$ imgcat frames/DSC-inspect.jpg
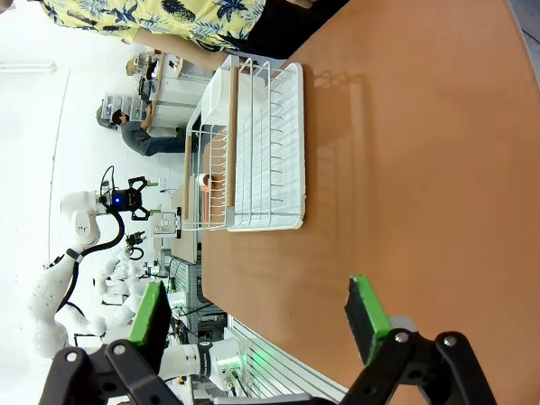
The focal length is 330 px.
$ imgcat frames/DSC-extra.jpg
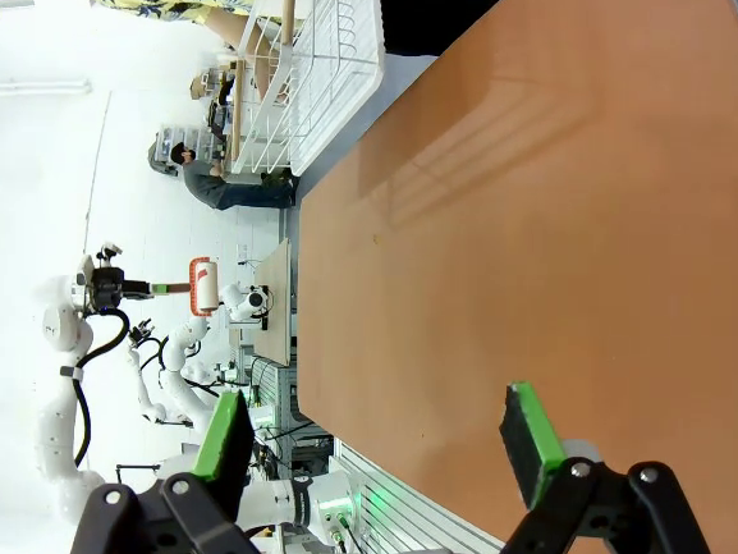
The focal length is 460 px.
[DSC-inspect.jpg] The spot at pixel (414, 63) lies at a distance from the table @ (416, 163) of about 0.13 metres.
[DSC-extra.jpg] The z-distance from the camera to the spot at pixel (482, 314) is 0.51 metres.
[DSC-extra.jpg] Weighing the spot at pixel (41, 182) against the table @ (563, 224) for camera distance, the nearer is the table @ (563, 224).
